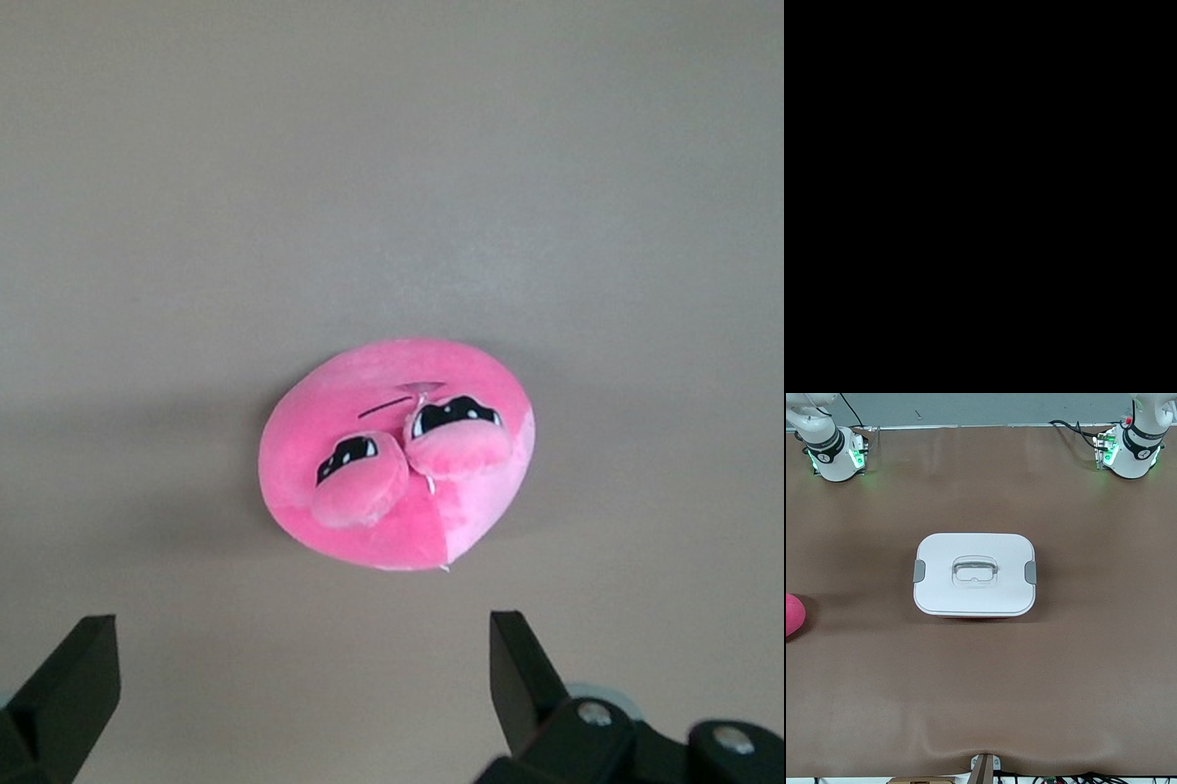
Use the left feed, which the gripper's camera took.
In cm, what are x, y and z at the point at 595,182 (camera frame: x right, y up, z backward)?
(15.0, 15.6, -48.0)

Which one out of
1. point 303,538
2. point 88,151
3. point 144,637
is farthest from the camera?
point 144,637

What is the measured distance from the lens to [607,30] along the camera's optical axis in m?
0.47

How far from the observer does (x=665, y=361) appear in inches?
19.64

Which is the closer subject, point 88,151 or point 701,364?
point 88,151

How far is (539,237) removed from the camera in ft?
1.58

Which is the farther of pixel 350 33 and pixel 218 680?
pixel 218 680

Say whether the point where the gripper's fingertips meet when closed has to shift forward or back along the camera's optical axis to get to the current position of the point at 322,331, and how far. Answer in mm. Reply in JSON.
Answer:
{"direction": "forward", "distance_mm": 318}

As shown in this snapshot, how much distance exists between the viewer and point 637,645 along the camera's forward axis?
1.716ft

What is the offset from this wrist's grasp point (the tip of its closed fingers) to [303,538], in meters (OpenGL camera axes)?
(-0.037, -0.037, -0.256)

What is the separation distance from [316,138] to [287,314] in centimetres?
13.2

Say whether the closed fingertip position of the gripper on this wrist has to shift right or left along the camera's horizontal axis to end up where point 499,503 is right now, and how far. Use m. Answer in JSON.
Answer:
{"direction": "right", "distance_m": 0.086}

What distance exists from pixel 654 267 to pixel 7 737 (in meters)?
0.49

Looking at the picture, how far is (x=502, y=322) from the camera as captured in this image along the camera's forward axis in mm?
488

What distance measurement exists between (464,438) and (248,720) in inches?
13.43

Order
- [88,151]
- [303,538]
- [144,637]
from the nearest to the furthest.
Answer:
[303,538] < [88,151] < [144,637]

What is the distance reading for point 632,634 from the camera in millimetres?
522

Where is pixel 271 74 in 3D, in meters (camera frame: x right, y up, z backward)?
(-0.089, 0.234, -0.458)

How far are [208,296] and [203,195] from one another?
0.247ft

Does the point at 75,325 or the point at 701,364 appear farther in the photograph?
the point at 701,364

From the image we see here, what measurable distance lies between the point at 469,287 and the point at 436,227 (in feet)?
0.17

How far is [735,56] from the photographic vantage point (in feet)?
1.56

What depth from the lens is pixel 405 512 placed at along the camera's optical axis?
0.36 metres

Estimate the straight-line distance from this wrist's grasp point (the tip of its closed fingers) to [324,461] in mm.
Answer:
196

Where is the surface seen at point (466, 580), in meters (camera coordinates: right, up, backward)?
(0.058, -0.151, -0.509)

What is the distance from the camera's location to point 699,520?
1.688 feet

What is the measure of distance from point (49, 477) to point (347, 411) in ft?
0.87
